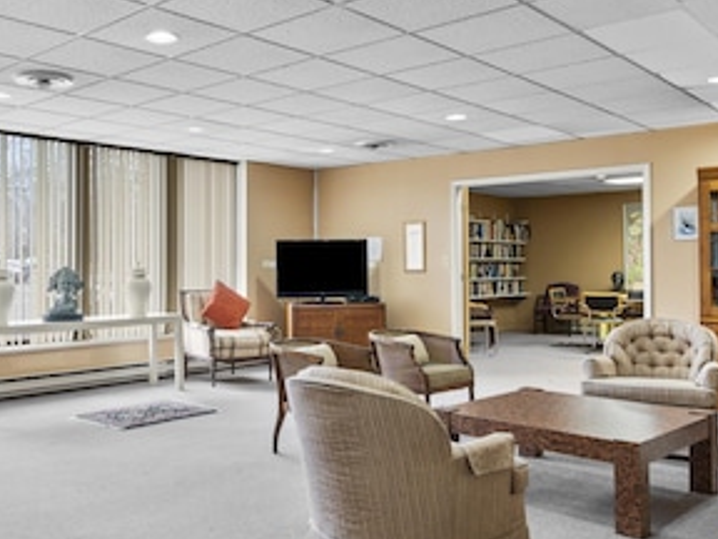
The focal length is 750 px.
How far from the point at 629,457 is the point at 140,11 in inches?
125

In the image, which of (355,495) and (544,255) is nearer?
(355,495)

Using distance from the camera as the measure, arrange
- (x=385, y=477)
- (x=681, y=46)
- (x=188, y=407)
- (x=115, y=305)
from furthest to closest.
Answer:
(x=115, y=305) > (x=188, y=407) > (x=681, y=46) > (x=385, y=477)

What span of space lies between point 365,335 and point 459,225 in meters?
1.68

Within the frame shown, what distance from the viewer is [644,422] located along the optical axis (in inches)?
168

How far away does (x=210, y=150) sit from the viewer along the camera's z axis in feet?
27.3

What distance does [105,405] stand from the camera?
21.0 ft

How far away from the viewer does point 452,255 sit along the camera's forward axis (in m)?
8.95

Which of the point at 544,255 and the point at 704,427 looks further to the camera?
the point at 544,255

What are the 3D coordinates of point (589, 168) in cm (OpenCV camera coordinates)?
(221, -101, 797)

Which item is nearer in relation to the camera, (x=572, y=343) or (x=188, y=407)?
(x=188, y=407)

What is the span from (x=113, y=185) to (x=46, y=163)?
0.84m

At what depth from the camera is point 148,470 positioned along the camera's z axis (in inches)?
176

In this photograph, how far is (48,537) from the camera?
331 centimetres

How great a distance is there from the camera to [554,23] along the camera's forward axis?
166 inches

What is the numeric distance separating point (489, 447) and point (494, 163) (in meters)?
6.01

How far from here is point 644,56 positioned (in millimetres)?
4943

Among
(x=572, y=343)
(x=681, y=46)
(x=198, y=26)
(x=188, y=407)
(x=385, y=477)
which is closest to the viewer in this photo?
(x=385, y=477)

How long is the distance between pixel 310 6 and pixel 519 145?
5009 mm

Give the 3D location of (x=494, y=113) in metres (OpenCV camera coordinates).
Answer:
(1.09, -1.31, 6.59)

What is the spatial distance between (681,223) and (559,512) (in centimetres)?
423

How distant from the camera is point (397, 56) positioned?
4715 millimetres

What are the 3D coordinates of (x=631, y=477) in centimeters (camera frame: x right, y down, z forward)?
(122, 96, 376)
